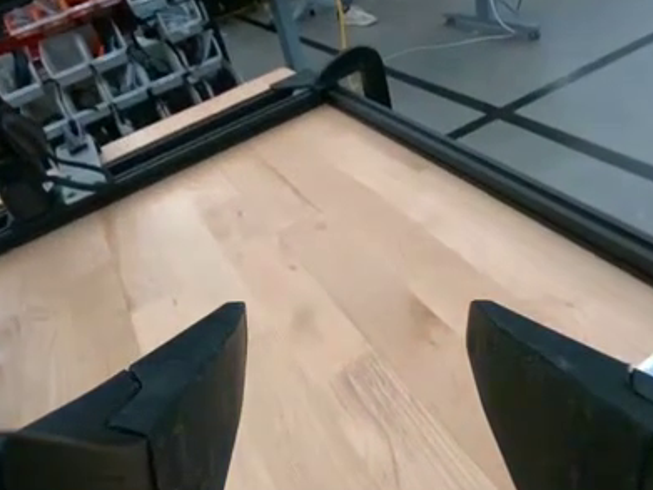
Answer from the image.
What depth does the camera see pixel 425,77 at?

about 2.68 metres

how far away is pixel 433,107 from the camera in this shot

about 2.40 metres

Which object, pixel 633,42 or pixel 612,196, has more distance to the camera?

pixel 633,42

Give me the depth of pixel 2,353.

about 0.44 metres

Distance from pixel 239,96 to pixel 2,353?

about 0.46 metres

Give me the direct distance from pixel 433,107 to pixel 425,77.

about 0.35 metres

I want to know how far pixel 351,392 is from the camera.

about 0.33 metres

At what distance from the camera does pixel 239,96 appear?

about 0.75 metres

